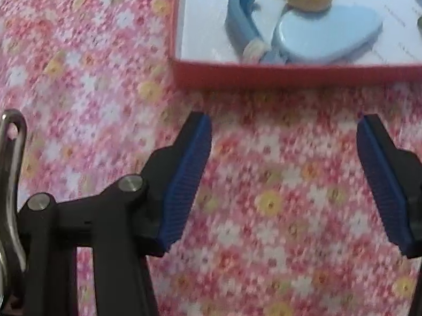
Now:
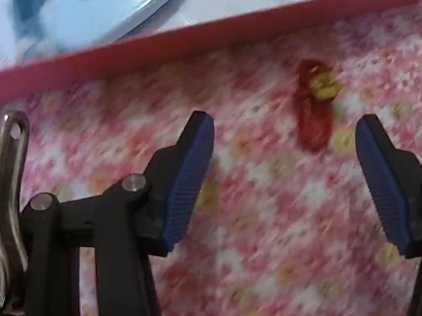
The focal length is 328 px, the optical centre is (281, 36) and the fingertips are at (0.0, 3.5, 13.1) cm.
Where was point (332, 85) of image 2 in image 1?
out of view
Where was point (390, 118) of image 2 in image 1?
out of view
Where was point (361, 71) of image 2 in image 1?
out of view
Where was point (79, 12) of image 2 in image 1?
[304, 31]
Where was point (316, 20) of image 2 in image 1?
out of view
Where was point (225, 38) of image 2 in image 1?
[408, 77]
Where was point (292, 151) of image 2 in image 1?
out of view
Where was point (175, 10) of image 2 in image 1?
[370, 47]
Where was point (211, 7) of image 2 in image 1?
[396, 52]
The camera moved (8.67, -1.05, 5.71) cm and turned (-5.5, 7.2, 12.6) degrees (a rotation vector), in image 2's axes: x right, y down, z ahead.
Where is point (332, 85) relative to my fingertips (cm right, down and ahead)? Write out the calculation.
Same point in image 1: out of view, so can't triangulate
Estimated depth ≈ 14.6 cm
Right of the camera = (x - centre x) × depth / focal length = (332 - 281) × 14.6 / 328 = 2.3 cm
Down from the camera = (y - centre y) × depth / focal length = (85 - 36) × 14.6 / 328 = 2.2 cm
Offset = (right, down, depth) - fingertips = (2.3, 2.2, 14.6) - (0.0, 3.5, 13.1) = (2.3, -1.3, 1.5) cm
Is that point where the fingertips would close? no
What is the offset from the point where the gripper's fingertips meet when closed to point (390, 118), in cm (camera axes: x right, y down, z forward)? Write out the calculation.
Same point in image 1: out of view, so can't triangulate
Estimated depth ≈ 15.5 cm
Right of the camera ≈ 5.5 cm
Down from the camera ≈ 4.1 cm
Offset = (right, down, depth) - fingertips = (5.5, 4.1, 15.5) - (0.0, 3.5, 13.1) = (5.5, 0.6, 2.4) cm
Is that point where the fingertips would close? no
